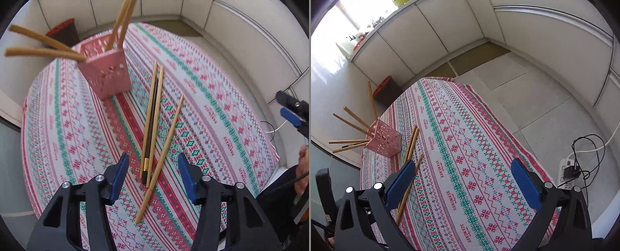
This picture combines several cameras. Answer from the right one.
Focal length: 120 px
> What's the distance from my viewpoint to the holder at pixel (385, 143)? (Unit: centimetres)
about 27.2cm
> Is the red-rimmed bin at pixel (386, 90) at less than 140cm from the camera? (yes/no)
yes
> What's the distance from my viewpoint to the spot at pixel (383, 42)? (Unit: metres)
about 0.674m
